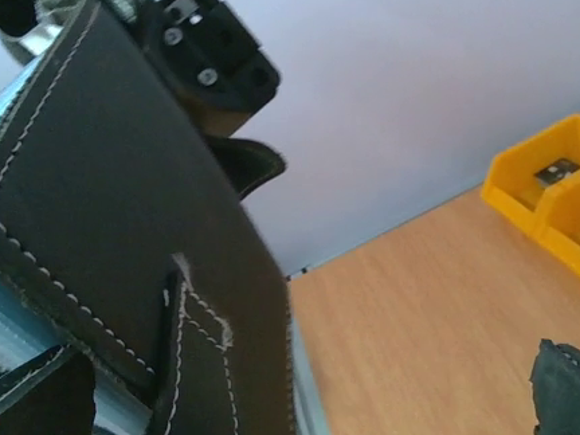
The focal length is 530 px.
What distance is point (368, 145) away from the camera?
2.742 ft

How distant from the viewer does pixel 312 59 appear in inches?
29.46

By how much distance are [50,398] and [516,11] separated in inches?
33.73

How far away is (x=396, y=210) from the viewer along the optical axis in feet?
2.974

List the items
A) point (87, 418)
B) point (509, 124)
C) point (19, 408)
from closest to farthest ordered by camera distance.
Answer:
1. point (19, 408)
2. point (87, 418)
3. point (509, 124)

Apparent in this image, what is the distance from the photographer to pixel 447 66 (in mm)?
793

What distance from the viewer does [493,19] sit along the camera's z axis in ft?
2.524

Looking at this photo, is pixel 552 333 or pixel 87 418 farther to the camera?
pixel 552 333

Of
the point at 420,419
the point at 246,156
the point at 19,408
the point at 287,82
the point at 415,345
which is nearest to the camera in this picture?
the point at 19,408

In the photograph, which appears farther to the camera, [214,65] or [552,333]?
[552,333]

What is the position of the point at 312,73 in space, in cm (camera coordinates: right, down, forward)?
(3.2, -21.1, 75.9)

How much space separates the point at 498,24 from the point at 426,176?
264mm

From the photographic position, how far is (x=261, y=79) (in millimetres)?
239

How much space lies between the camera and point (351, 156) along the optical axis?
84.0cm

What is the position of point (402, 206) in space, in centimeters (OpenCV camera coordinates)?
(19.3, -2.0, 90.5)

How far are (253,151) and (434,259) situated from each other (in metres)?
0.587

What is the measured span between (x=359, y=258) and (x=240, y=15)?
398mm

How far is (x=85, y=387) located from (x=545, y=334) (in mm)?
597

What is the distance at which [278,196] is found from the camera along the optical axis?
85.4 cm

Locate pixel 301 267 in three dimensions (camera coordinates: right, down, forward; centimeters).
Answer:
(2.1, 8.7, 93.2)

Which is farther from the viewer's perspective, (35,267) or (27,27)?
(27,27)

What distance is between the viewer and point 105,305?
88 millimetres

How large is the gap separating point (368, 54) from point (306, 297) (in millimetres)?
373
